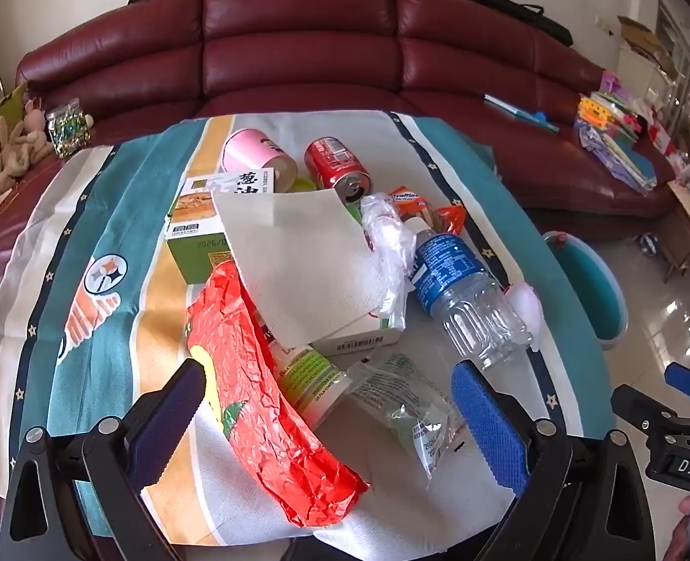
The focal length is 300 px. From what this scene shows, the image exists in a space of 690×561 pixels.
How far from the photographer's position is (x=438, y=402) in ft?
0.630

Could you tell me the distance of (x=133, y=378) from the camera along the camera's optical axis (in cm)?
20.2

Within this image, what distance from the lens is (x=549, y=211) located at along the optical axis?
30.67 inches

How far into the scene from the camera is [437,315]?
0.771 ft

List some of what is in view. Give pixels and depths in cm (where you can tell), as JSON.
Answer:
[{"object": "white napkin", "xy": [302, 255], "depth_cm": 23.9}, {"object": "dark red leather sofa", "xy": [297, 43], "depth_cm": 80.0}, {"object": "clear water bottle", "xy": [464, 290]}, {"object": "green box", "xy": [198, 241], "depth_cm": 23.0}, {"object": "red can", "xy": [336, 167], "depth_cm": 32.0}, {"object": "crumpled red wrapper", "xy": [262, 393], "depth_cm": 15.3}]

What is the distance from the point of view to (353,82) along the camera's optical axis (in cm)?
90.0

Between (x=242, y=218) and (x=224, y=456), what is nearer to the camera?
(x=224, y=456)

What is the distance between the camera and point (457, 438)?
0.201 meters

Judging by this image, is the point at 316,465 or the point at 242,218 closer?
the point at 316,465

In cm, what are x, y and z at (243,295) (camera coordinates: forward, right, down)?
(19.1, -6.6, 1.0)

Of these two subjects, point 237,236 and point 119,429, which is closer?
point 119,429

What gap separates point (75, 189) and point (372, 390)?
62.5cm

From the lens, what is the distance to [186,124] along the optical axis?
19.69 inches

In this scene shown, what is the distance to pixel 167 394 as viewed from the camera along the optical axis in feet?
0.257

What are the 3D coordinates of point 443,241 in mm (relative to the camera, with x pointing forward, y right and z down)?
(243, 83, -32)

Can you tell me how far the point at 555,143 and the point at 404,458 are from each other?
1.115 metres

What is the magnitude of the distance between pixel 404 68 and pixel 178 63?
32.16 inches

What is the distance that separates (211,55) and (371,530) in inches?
48.44
